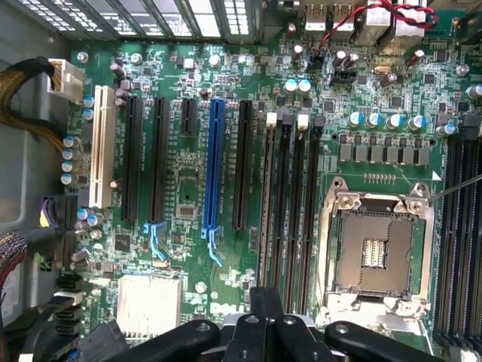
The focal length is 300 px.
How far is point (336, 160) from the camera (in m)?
0.209
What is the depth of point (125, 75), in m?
0.220
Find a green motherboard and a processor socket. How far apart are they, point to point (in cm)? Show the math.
Green motherboard: at (188, 188), depth ≈ 21.9 cm
Processor socket: at (374, 253), depth ≈ 20.8 cm
Offset in the image plane ≈ 14.0 cm
Depth offset = 21.9 − 20.8 = 1.1 cm
Total distance = √(offset in the image plane² + depth offset²) = √(14.0² + 1.1²) = 14.0 cm
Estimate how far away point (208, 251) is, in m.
0.218
